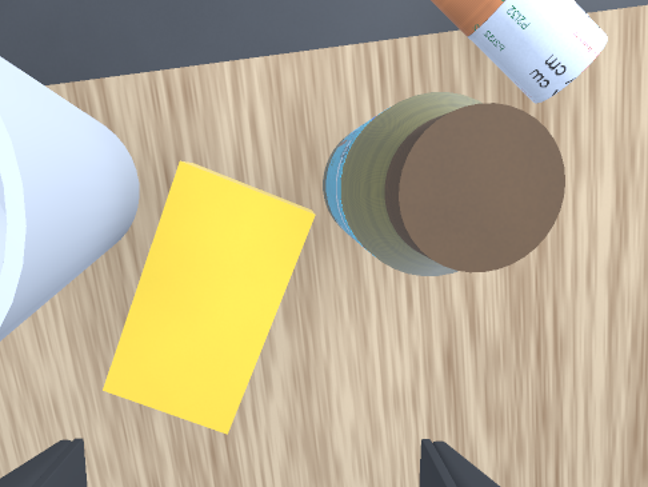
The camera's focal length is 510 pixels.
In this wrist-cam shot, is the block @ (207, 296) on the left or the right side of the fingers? left
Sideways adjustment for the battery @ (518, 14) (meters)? right 0.075 m
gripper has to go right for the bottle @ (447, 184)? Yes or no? yes
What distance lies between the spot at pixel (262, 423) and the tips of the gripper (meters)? 0.083 m
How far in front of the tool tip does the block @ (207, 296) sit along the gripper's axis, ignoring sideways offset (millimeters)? 52 mm
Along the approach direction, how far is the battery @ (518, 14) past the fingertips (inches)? 2.0 in
